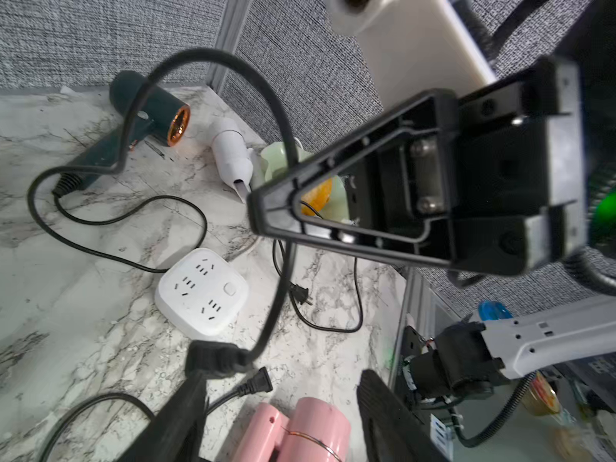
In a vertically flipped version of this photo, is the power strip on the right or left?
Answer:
left
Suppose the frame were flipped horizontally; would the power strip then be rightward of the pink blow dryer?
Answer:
yes
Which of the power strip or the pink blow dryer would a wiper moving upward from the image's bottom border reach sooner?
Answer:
the pink blow dryer
